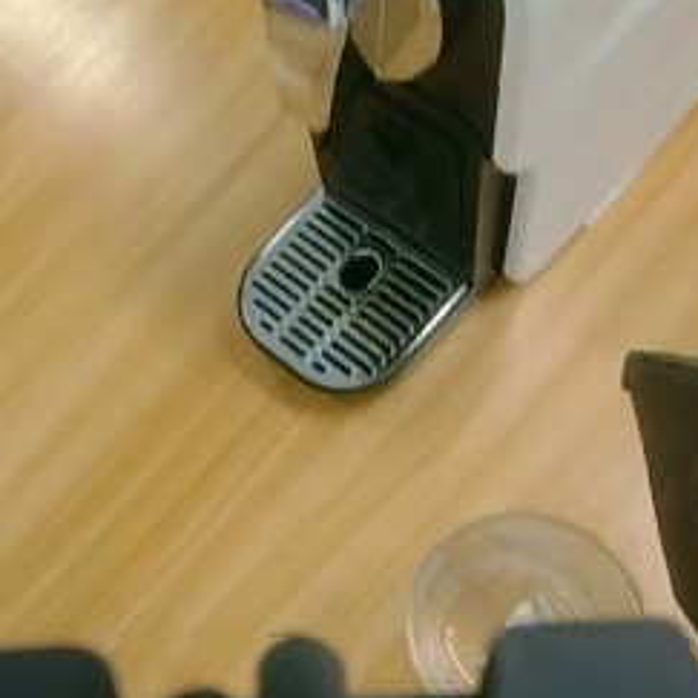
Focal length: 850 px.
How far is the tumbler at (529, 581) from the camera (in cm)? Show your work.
True size ≈ 8.7 cm
Endpoints: (407, 633), (608, 548)
Size in pixels = √((608 − 407)² + (633 − 548)²) = 218 px
Depth = focal length × true size / size in pixels = 850 × 8.7 / 218 = 33.9 cm
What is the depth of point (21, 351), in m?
0.411
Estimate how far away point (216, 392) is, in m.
0.389
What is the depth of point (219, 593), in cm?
36.4
